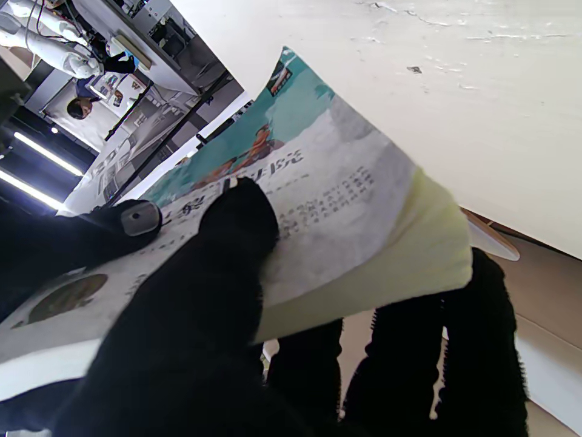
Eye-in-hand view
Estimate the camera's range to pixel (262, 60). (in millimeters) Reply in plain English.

About 600 millimeters from the camera.

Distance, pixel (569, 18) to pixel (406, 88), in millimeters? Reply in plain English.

Close to 171 millimeters.

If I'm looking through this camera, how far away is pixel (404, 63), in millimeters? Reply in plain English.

Around 320 millimeters.

